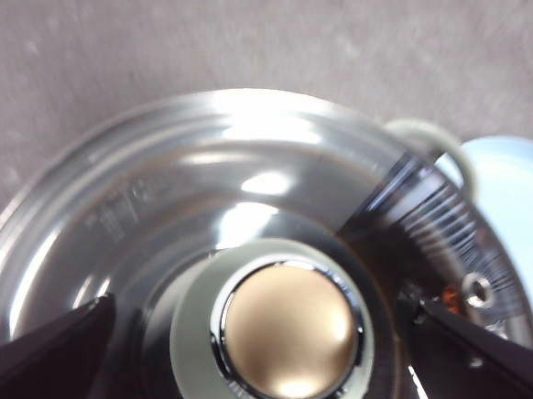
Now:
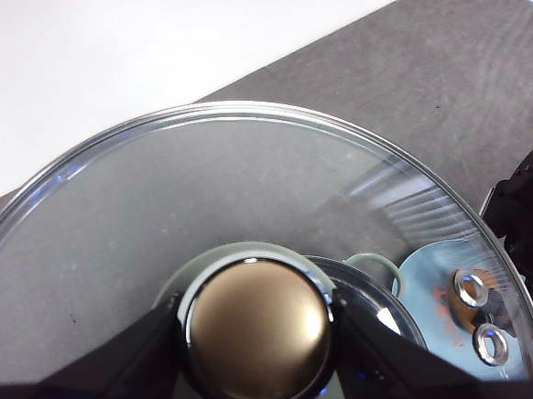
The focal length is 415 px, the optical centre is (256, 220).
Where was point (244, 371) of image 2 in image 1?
moved
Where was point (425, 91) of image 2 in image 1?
out of view
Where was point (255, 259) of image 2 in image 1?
moved
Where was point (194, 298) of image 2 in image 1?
moved
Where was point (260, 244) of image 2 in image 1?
moved
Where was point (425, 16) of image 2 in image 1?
out of view
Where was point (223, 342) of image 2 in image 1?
moved
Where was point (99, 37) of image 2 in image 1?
out of view
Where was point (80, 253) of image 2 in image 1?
out of view
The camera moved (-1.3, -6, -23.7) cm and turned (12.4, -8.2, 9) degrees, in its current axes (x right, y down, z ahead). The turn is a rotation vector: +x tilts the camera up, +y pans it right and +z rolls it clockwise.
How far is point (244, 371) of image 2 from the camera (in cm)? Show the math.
Match in image 1: it moved, so can't triangulate
Depth by eye ≈ 10.4 cm
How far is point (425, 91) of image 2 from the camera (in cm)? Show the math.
Match in image 1: out of view, so can't triangulate
Depth by eye ≈ 76.1 cm
